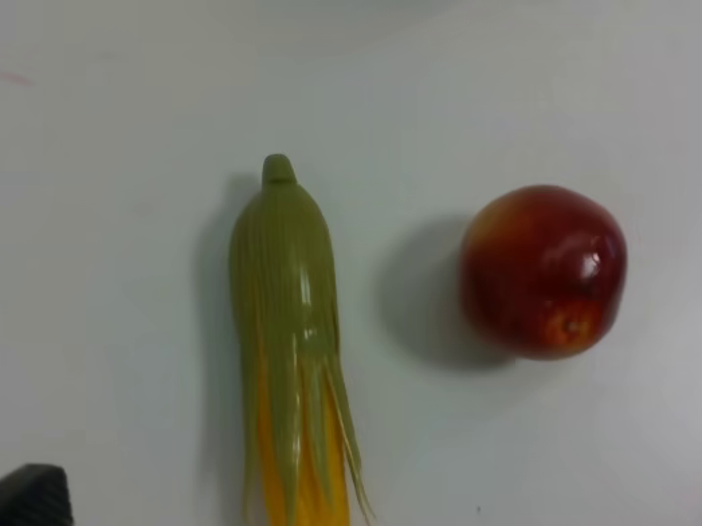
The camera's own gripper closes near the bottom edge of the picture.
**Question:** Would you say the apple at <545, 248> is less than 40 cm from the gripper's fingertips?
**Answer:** yep

